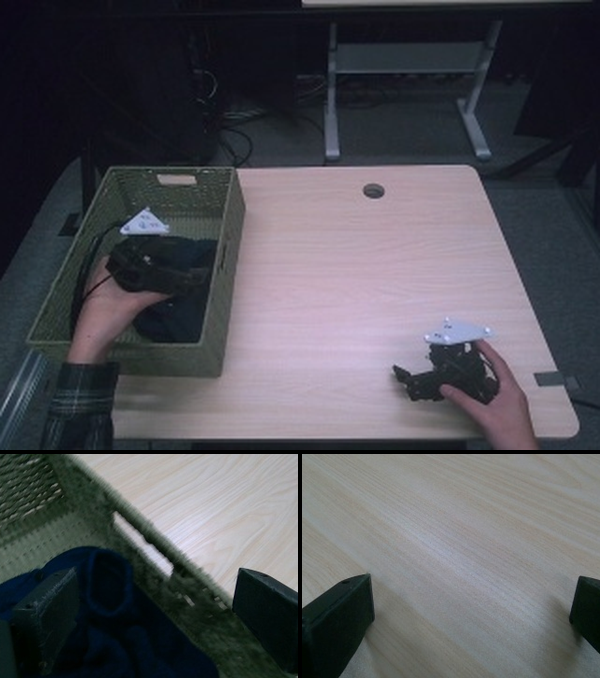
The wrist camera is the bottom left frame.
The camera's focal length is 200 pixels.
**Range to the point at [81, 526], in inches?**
The depth is 11.0 in.

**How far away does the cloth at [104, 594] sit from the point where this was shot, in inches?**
I'd say 7.8 in.

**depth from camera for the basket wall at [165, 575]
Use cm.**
It's 17.8 cm away.

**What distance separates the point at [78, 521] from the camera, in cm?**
About 28.3 cm from the camera.

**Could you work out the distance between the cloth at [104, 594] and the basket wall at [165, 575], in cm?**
About 6.4 cm.

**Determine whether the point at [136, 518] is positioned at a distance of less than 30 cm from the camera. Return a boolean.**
true

